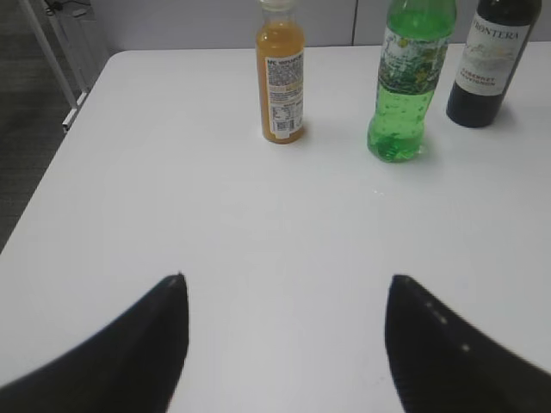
fingertips to the sprite at (419, 25), forward component along the gripper's pointing direction only? A rough figure will do. Write numbers in words.
=> twelve inches
How far away is the label at (494, 45) from the hand's fingertips? A rough figure will do. Write numbers in words.
=> seventeen inches
Give me the in-plane correction for aiming the gripper at the sprite at (419, 25). A rough figure will do. Write numbers in words.
=> right: five inches, up: three inches
